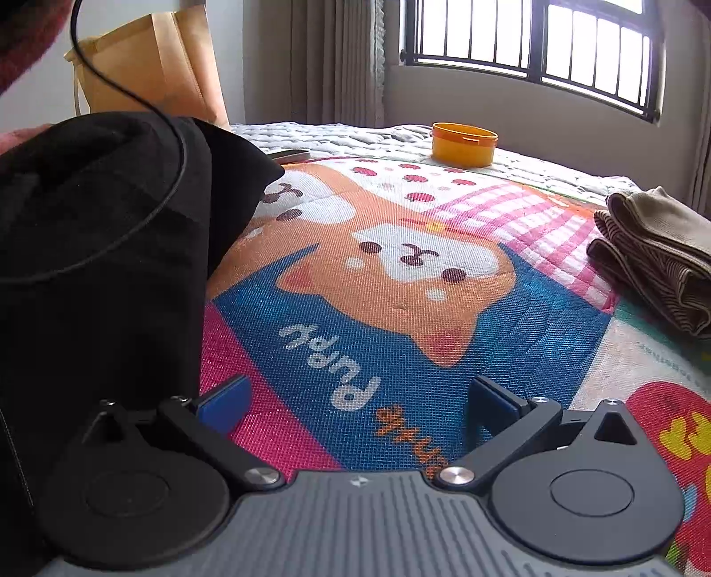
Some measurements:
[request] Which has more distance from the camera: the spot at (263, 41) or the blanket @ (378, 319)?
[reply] the spot at (263, 41)
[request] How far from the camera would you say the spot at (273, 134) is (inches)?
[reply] ~30.1 in
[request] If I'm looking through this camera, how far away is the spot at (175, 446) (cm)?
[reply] ~7.2 cm
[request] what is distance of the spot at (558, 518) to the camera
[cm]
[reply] ~3.9 cm
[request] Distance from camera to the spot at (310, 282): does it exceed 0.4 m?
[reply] no
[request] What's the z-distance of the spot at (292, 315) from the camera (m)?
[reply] ~0.183 m
